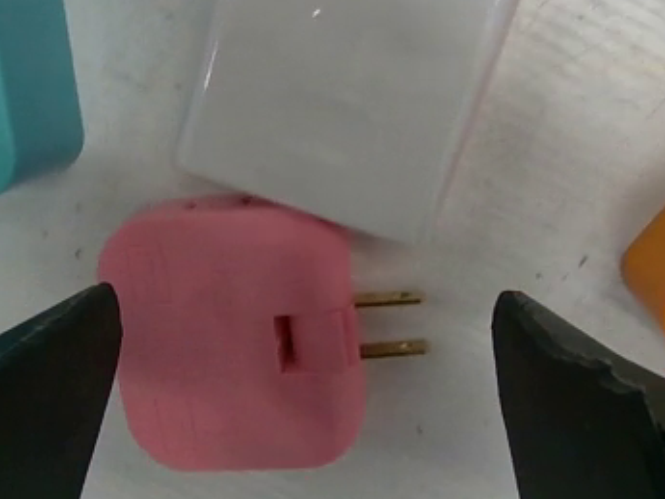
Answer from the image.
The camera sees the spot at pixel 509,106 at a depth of 0.165 m.
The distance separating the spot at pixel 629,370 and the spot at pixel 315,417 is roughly 0.087 m.
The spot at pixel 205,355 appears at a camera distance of 0.174 m.
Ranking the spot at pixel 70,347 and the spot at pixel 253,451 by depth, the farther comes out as the spot at pixel 253,451.
